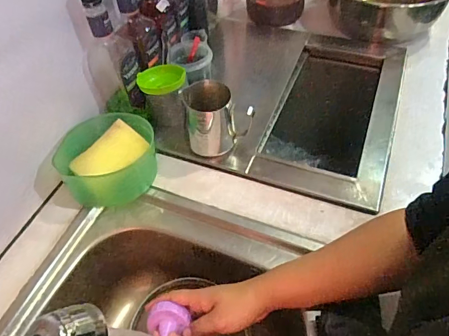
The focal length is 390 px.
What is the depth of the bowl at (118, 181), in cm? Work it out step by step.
Edges: (52, 160), (157, 160)
Physical size ≈ 17.6 cm
Apparent size = 157 - 52 = 105 px
Distance = focal length * physical size / apparent size = 390 * 17.6 / 105 = 65.4 cm
